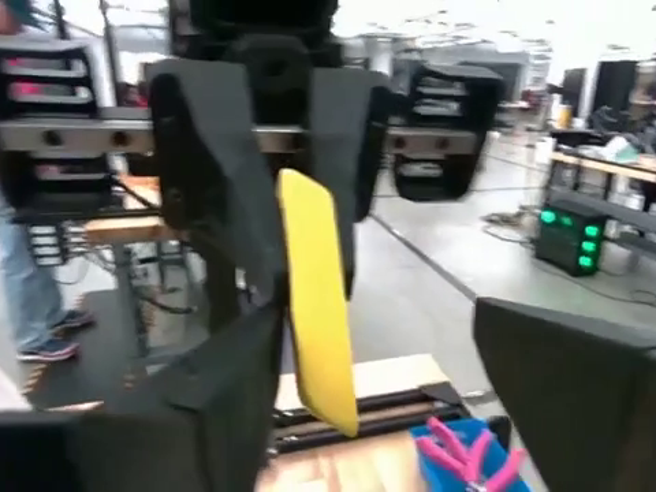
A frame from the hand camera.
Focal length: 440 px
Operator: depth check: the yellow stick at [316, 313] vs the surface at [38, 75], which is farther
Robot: The surface at [38, 75]
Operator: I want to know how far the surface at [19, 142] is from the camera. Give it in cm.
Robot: ~14.4 centimetres
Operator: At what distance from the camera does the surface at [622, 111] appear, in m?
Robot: ~3.540 metres
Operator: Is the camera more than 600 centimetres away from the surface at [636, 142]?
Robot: No
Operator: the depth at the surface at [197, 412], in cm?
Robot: ~6.2 centimetres
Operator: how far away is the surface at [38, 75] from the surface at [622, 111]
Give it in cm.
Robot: ~435.5 centimetres
